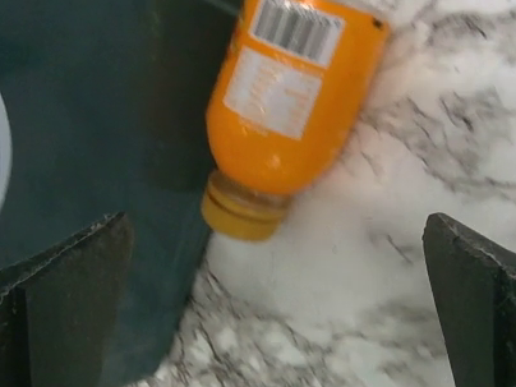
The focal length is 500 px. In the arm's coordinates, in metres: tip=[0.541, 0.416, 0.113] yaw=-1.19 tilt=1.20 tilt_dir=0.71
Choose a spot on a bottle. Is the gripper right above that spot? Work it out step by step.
Bottle: pixel (307, 46)
Spot straight below the gripper: (414, 237)
Error right in the picture ≈ -0.009 m
Error up in the picture ≈ 0.071 m
Picture right, in the arm's axes = (cos(yaw), sin(yaw)) = (cos(-1.19), sin(-1.19)) = (0.372, -0.928)
Picture up, in the arm's axes = (-sin(yaw), cos(yaw)) = (0.928, 0.372)
Move = error right * picture right + error up * picture up = -0.009 * (0.372, -0.928) + 0.071 * (0.928, 0.372) = (0.063, 0.035) m
Target = tip + move = (0.541, 0.416) + (0.063, 0.035) = (0.604, 0.451) m
Length of the move = sqrt(0.063^2 + 0.035^2) = 0.072 m
Lined up (within 0.02 m)? 0.072 >= 0.02, so no
